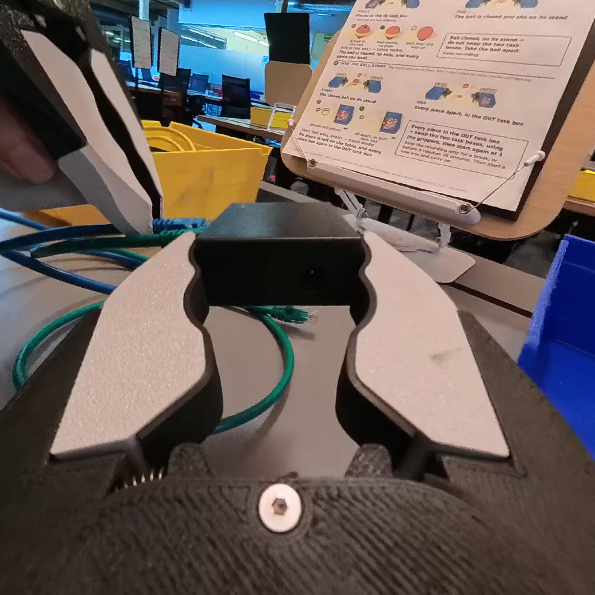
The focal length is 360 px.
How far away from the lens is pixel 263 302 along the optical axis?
0.123 meters

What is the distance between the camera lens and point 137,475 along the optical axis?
6.7 centimetres

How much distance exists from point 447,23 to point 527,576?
54.5 cm

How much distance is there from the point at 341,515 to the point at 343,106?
48.9 cm

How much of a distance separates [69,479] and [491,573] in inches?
2.40

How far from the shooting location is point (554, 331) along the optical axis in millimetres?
377

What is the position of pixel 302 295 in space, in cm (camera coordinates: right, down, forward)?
(0.1, -0.2, 12.2)

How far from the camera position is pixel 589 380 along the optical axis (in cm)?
32.6

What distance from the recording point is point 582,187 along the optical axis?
144.9 centimetres

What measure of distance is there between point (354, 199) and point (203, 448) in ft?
1.493

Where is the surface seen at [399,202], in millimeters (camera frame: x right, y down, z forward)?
(120, -114, 418)

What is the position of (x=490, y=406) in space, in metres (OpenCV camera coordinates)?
(0.037, 0.020, 0.073)

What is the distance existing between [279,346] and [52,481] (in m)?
0.227

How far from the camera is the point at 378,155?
0.421 m

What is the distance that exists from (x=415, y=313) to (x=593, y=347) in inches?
14.61

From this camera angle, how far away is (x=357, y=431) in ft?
0.263

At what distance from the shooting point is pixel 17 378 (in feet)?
0.653

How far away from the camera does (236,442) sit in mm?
203
